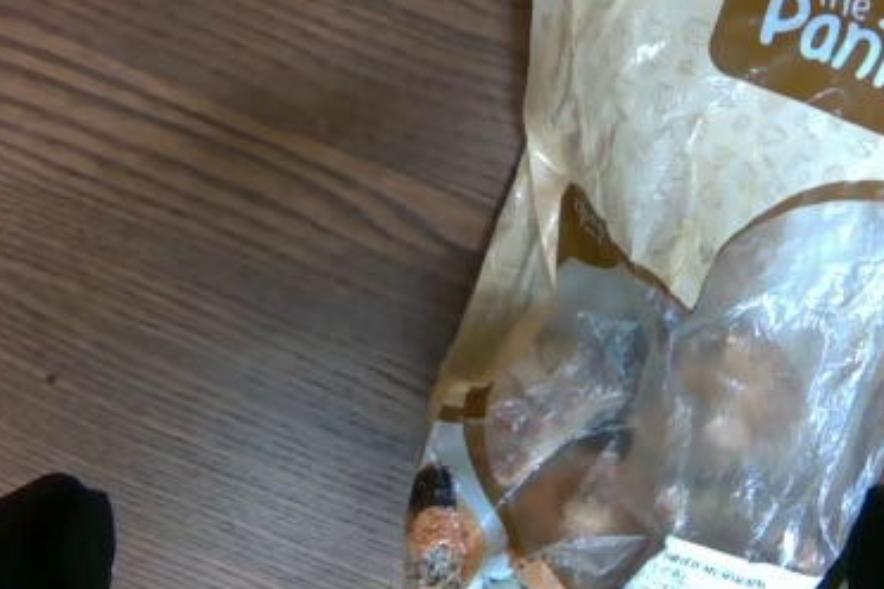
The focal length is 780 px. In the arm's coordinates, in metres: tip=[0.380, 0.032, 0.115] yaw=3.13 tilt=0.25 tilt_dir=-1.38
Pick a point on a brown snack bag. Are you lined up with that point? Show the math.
Brown snack bag: at (851, 46)
Spot straight below the gripper: (484, 288)
Error right in the image ~ 0.075 m
Error up in the image ~ 0.062 m
Image right, in the arm's axes = (cos(yaw), sin(yaw)) = (cos(3.13), sin(3.13)) = (-1.000, 0.012)
Image up, in the arm's axes = (-sin(yaw), cos(yaw)) = (-0.012, -1.000)
Move = error right * image right + error up * image up = 0.075 * (-1.000, 0.012) + 0.062 * (-0.012, -1.000) = (-0.076, -0.061) m
Goal = tip + move = (0.380, 0.032) + (-0.076, -0.061) = (0.304, -0.029) m
Distance to move = sqrt((-0.076)**2 + (-0.061)**2) = 0.097 m
Lined up (within 0.02 m)? 0.097 >= 0.02, so no
